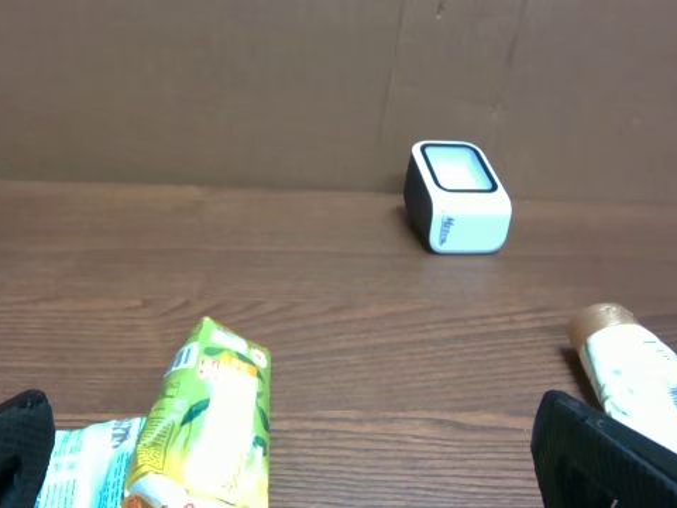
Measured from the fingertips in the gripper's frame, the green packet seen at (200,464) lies 0.040 m left, 0.117 m down and 0.084 m forward.
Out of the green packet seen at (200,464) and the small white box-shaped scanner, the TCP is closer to the green packet.
